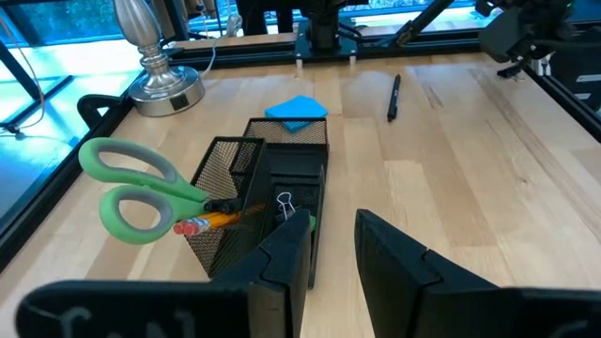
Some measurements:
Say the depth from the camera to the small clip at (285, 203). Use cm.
About 32.9 cm
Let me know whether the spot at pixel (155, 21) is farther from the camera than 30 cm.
Yes
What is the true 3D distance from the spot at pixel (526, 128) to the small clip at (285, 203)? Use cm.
About 36.1 cm
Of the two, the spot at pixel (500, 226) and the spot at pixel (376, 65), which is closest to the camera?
The spot at pixel (500, 226)
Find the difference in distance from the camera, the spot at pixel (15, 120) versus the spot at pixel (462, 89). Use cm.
About 183.3 cm
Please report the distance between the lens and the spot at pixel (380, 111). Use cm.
About 48.4 cm
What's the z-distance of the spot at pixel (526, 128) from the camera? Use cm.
About 42.4 cm
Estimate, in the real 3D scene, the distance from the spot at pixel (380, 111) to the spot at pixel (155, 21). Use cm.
About 39.0 cm
